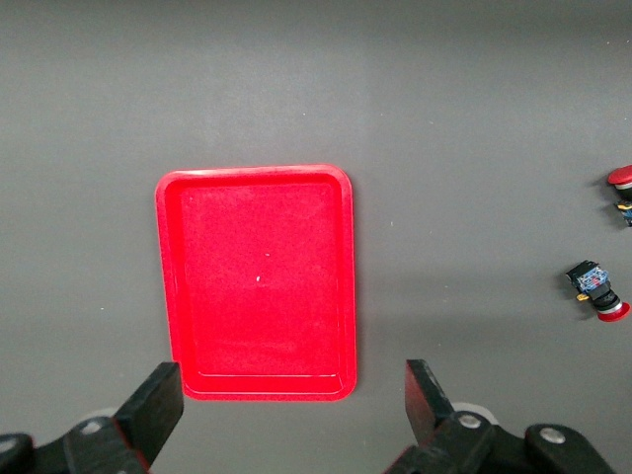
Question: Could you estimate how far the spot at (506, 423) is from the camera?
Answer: 56.1 centimeters

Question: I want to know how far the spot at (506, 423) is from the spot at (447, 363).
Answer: 12.9 centimeters

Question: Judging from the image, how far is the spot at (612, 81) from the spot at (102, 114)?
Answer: 67.1 centimeters

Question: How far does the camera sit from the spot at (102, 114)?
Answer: 52.7 centimeters

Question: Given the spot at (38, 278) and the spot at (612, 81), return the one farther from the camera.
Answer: the spot at (38, 278)

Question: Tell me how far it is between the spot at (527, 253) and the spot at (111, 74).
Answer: 61.8 centimeters

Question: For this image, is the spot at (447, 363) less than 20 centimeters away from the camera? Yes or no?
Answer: no

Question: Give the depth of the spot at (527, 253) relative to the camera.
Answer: 51.8 centimeters

